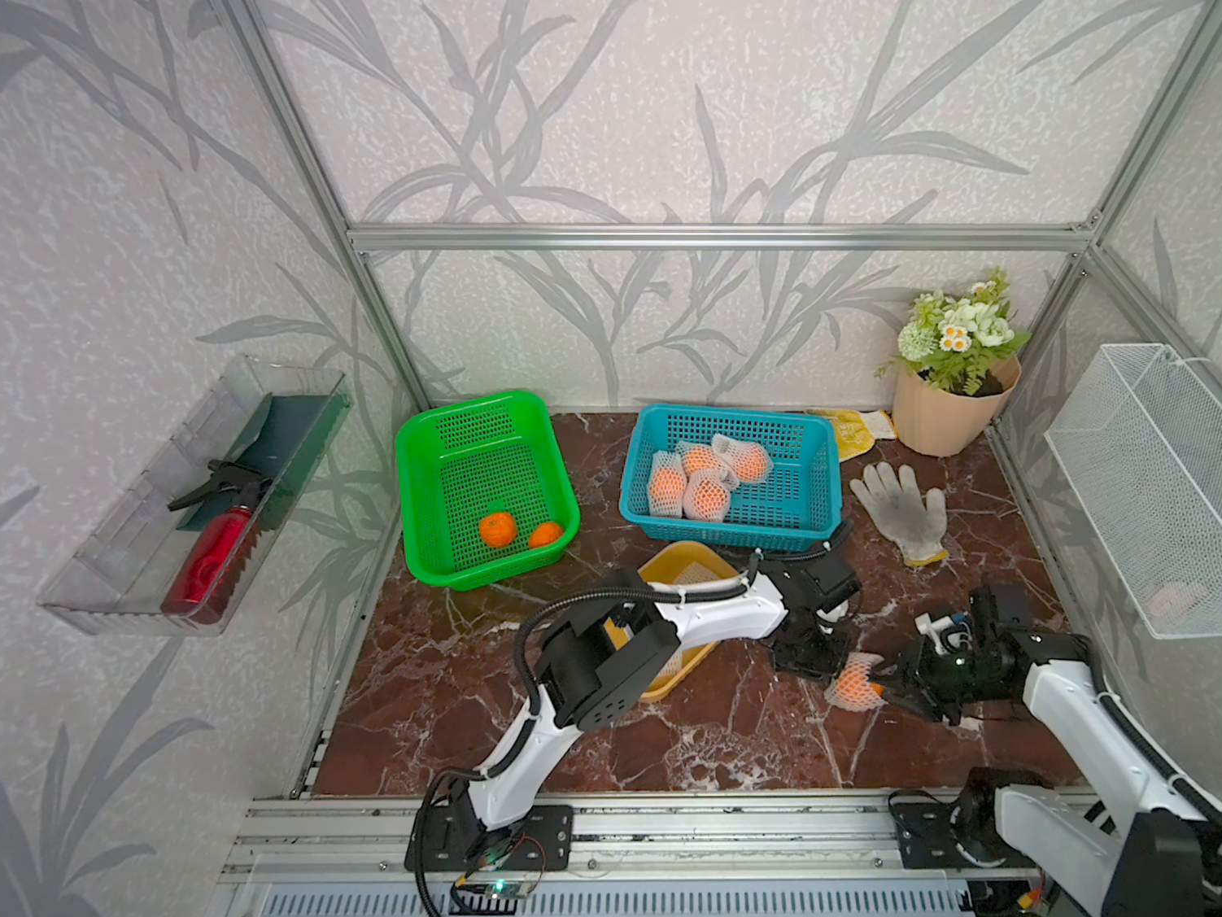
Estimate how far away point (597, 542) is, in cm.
104.0
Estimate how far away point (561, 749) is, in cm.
60.0
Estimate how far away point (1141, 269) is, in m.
0.894
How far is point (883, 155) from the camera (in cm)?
88.8
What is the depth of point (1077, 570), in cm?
103.7
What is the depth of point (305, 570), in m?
0.893
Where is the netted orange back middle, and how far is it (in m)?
(751, 463), 1.056 m
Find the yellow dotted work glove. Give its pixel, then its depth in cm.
(857, 431), 118.6 cm
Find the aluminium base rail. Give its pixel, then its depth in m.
(644, 875), 0.734 m
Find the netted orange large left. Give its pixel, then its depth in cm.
(667, 486), 102.0 cm
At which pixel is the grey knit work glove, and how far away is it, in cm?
(915, 523), 104.7 cm
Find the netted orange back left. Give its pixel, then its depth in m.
(695, 456), 1.075 m
